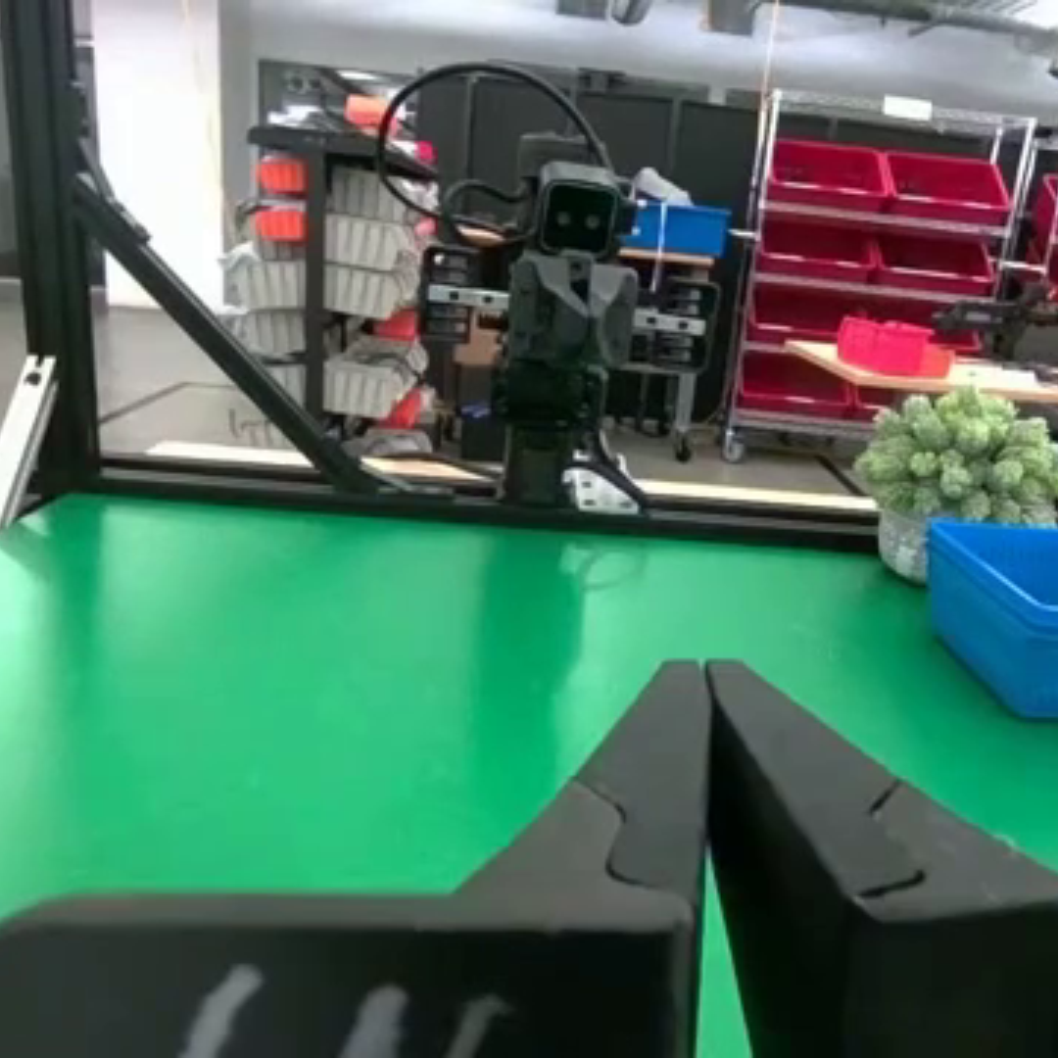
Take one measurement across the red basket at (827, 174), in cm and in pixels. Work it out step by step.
Real size: about 53.6 cm
Opposite edges: (773, 167), (887, 183)
Size in the image = sqrt((887 - 773)^2 + (183 - 167)^2) = 115 px
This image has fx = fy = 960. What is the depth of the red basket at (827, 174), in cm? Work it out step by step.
Depth = focal length * real size / size in the image = 960 * 53.6 / 115 = 447.4 cm
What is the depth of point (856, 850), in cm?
6.3
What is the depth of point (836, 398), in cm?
467.3
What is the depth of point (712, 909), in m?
0.35
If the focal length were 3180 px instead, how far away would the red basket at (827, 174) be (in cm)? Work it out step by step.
Depth = focal length * real size / size in the image = 3180 * 53.6 / 115 = 1482.2 cm
